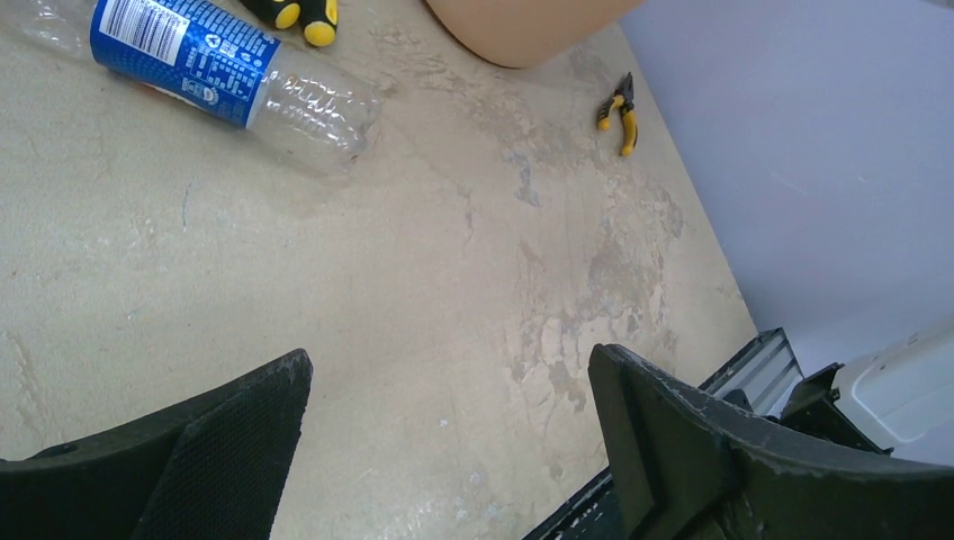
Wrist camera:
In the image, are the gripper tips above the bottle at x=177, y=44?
no
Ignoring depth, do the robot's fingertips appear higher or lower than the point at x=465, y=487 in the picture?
higher
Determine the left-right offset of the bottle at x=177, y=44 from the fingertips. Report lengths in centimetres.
14.9 to the left
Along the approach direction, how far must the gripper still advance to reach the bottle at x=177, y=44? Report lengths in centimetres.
16.8
